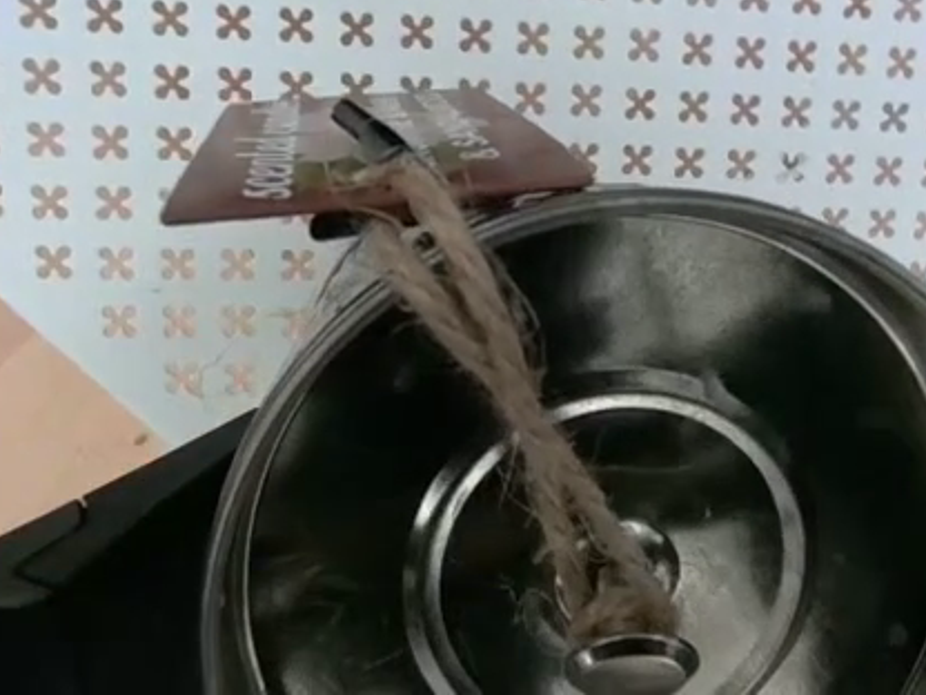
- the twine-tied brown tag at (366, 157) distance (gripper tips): 2 inches.
